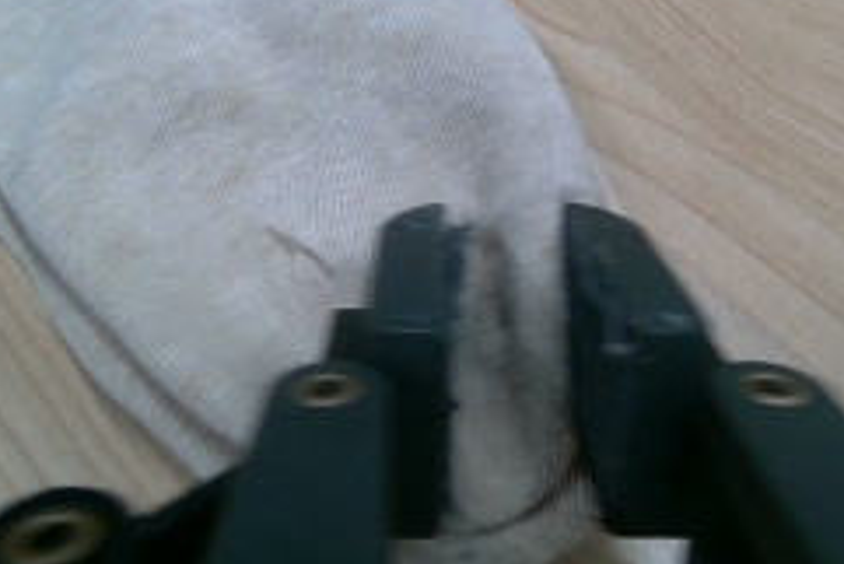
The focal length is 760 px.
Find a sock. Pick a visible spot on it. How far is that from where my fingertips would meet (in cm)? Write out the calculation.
Where the fingertips would meet: at (503, 275), depth ~ 11.2 cm
Sock: at (229, 110), depth ~ 11.5 cm
Forward = object depth - fingertip depth = 11.5 - 11.2 = 0.3 cm
Right of the fingertips ~ -4.1 cm
Down from the fingertips ~ -2.5 cm
Straight-line distance = sqrt(forward**2 + right**2 + down**2) = sqrt(0.3**2 + (-4.1)**2 + (-2.5)**2) = 4.8 cm
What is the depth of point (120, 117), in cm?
11.6
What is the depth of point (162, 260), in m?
0.103
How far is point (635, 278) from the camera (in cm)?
7.9
